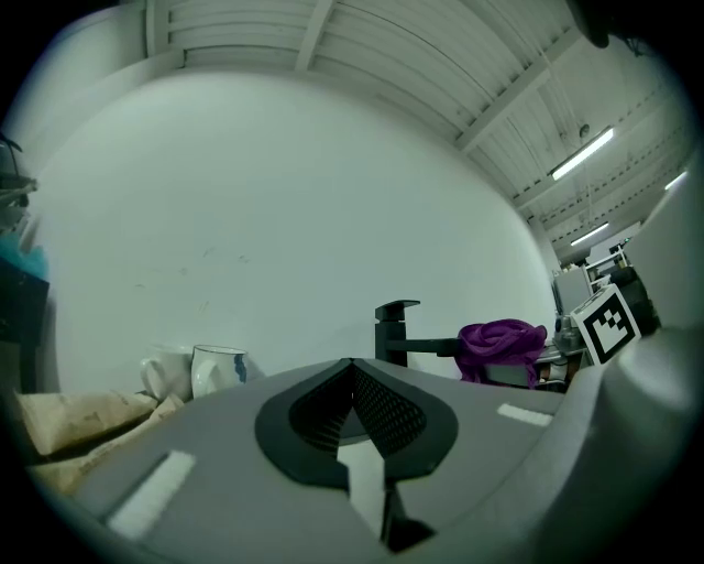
**What's the range from the camera to pixel (282, 141)?**
0.410 m

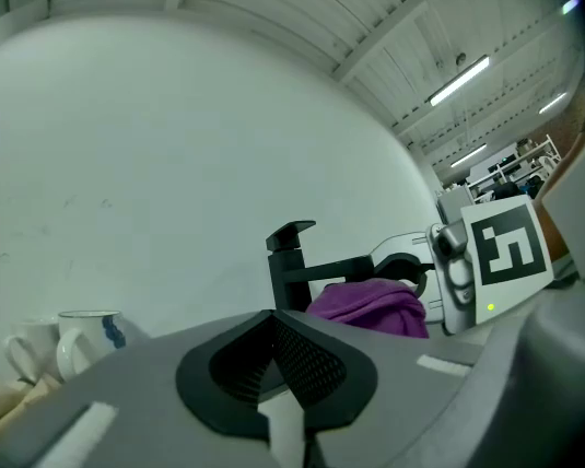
**What's the range from the camera to pixel (180, 249)?**
0.210 m

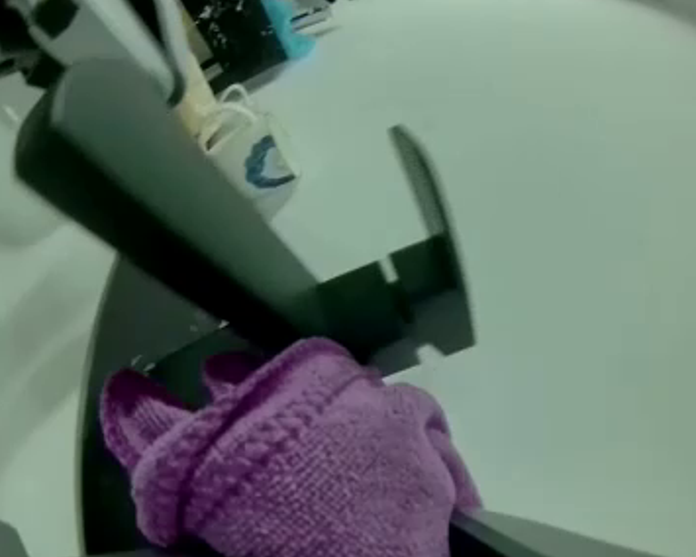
**What's the range from the camera to pixel (512, 420)?**
0.127 m

